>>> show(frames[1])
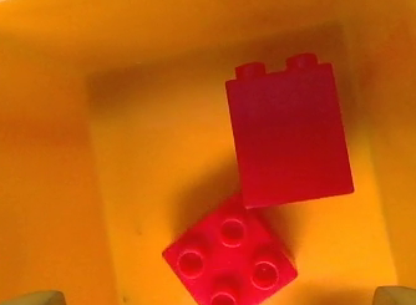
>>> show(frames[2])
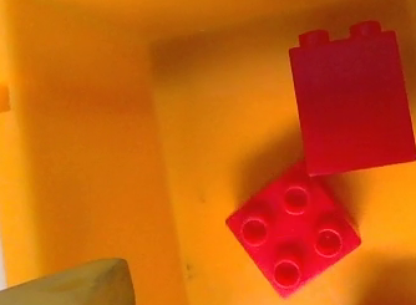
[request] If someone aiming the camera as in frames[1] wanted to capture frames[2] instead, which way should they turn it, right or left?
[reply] Left.
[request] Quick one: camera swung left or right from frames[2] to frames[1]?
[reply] Right.
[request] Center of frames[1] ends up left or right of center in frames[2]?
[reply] Right.
